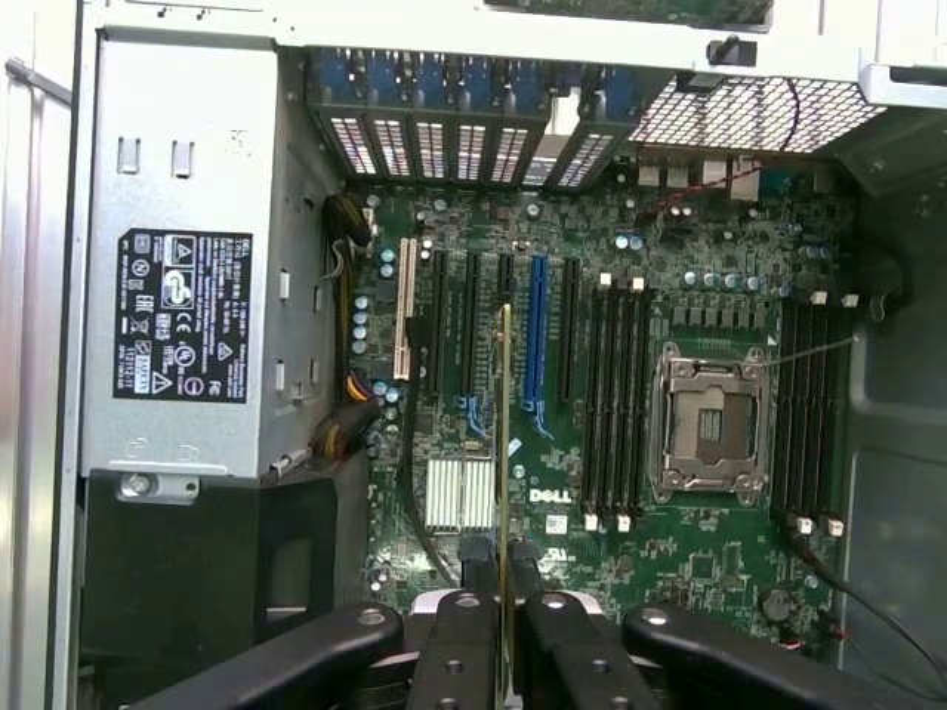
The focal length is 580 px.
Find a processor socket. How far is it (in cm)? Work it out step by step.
Position in the image: (712, 403)
Opposite edges: (707, 491), (712, 361)
Apparent span = √((712 - 707)² + (491 - 361)²) = 130 px
Physical span ≈ 8.3 cm
Depth = focal length × physical span / apparent span = 580 × 8.3 / 130 = 37.0 cm
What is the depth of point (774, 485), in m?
0.375
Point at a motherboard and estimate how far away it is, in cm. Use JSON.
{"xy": [682, 314], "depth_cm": 36.8}
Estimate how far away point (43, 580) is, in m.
0.372
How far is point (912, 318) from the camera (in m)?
0.338
